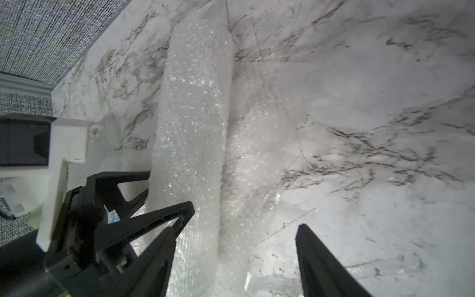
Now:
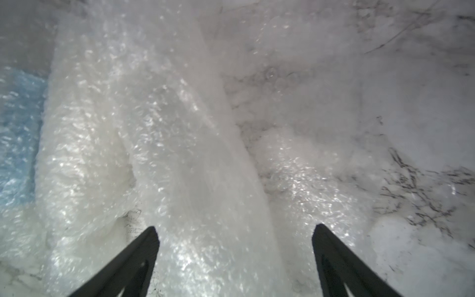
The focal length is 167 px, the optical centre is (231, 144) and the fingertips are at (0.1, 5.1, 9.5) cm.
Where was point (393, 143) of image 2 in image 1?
[328, 124]
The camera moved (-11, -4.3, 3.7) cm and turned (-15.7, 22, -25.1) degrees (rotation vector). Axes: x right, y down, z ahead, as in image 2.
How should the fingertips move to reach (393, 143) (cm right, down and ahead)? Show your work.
Match in image 1: (328, 124)
Lens distortion: small
Without the rotation = (328, 124) rotated by (15.7, -22, 25.1) degrees = (267, 109)
Shift in x = 267 − 393 = -126 px
Pixels from centre = 267 − 231 = 36 px
Depth = (focal length × move right − pixels from centre × move ahead) ÷ shift = (167 × (-11) − 36 × 3.7) ÷ (-126) = (-1837 − 133.2) ÷ (-126) = -1970.2 ÷ (-126) = 15.6 cm
Right of the camera ≈ 15.3 cm
Down from the camera ≈ 0.0 cm
From the fingertips = (right, down, depth) − fingertips = (15.3, 0.0, 15.6) − (0.1, 5.1, 9.5) = (15.2, -5.1, 6.1) cm
Would closing now pinch that exact spot? no
